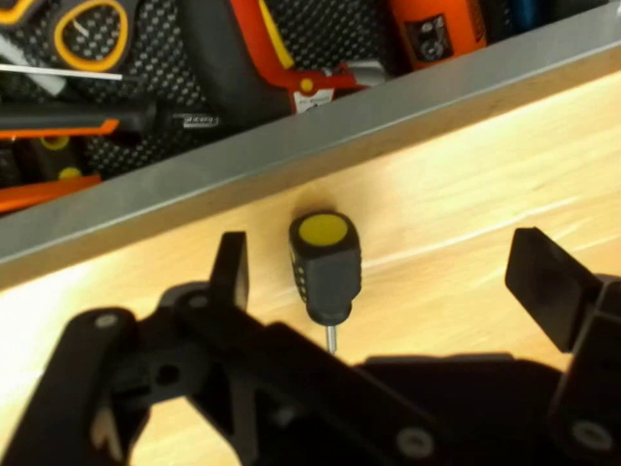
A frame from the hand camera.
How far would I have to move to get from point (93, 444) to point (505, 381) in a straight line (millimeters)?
72 millimeters

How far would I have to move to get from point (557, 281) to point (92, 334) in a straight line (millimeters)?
120 millimeters

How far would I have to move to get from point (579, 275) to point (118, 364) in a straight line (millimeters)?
117 millimeters

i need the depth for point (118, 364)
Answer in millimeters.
97 millimeters

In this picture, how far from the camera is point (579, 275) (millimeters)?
128 millimeters

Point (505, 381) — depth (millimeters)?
89 millimeters

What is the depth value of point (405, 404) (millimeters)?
73 millimeters

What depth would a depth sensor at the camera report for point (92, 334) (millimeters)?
101 millimeters

